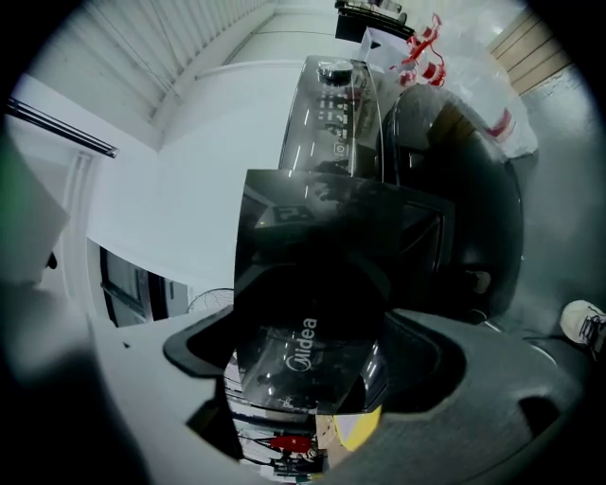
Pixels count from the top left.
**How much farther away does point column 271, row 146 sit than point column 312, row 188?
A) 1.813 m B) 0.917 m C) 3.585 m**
B

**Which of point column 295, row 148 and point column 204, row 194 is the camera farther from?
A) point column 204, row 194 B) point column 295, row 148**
A

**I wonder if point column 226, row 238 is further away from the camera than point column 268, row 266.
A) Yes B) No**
A

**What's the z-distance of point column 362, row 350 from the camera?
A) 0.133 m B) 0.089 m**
B

